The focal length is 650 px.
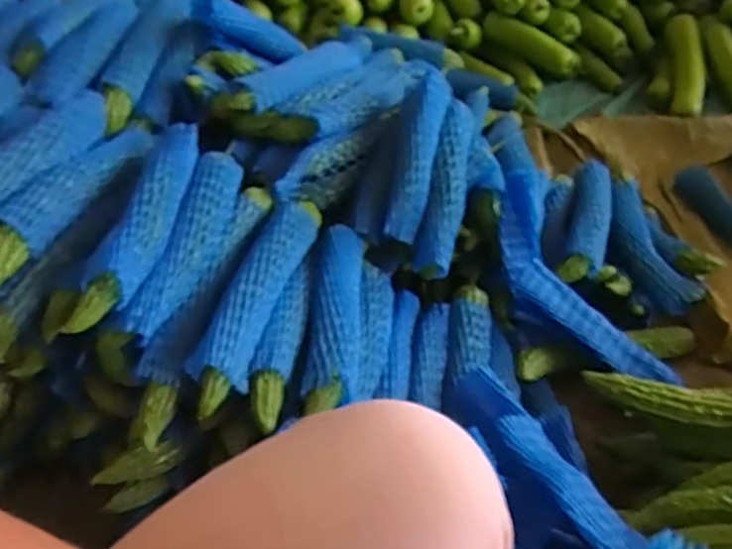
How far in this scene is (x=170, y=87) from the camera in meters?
0.836

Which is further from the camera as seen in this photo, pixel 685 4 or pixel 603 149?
pixel 685 4

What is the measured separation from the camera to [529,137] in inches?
47.90

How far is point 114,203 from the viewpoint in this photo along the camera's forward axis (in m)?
0.667

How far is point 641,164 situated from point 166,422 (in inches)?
36.25

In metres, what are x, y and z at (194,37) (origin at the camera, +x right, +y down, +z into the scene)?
(-0.231, -0.321, 0.875)

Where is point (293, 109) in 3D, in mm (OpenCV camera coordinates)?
(-91, -207, 813)

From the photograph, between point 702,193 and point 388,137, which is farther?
point 702,193

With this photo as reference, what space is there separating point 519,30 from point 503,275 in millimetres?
749

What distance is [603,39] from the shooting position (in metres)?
1.387

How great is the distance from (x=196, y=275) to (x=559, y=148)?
2.597 ft

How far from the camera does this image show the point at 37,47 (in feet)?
2.642

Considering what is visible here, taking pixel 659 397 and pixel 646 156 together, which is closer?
pixel 659 397

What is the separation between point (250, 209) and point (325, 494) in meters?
0.479

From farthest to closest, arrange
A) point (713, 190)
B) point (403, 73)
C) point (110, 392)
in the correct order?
1. point (713, 190)
2. point (403, 73)
3. point (110, 392)

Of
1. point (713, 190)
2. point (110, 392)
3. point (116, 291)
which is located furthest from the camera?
point (713, 190)

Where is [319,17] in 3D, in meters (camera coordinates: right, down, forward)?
(-0.102, -0.567, 1.428)

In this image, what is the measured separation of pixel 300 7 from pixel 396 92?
2.197ft

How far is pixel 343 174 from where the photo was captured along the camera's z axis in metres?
0.805

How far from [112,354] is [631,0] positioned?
51.17 inches

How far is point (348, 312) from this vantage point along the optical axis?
0.695 m

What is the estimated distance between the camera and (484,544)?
0.314m

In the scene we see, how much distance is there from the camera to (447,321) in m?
0.782
